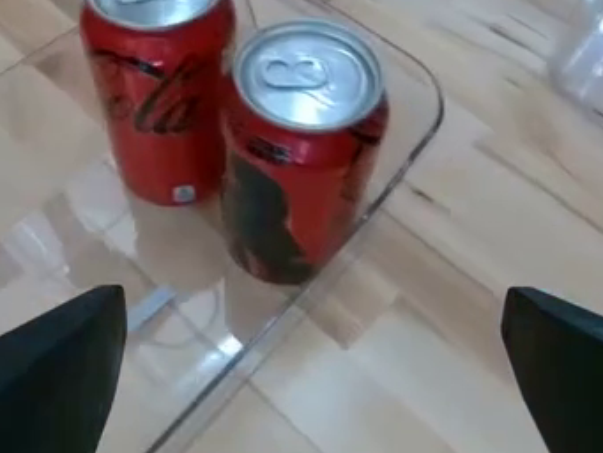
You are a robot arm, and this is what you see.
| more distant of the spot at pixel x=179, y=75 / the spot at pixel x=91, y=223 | spot at pixel x=91, y=223 |
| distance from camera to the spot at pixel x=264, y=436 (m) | 0.27 |
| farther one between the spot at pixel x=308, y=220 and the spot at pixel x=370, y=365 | spot at pixel x=370, y=365 |
